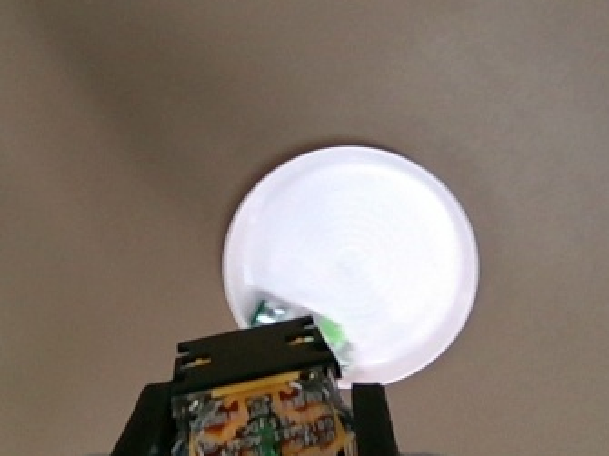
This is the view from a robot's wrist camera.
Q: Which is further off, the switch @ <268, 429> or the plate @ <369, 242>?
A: the plate
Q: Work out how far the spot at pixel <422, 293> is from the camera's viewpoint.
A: ~53.5 centimeters
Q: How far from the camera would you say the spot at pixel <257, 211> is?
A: ~52.6 centimeters
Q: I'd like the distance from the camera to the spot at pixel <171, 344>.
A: ~56.3 centimeters
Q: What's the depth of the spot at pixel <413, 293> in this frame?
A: ~53.6 centimeters
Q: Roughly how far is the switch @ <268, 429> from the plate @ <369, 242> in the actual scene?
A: ~38.8 centimeters
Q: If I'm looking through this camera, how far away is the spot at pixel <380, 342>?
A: ~54.6 centimeters
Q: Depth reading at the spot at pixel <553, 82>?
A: ~49.5 centimeters
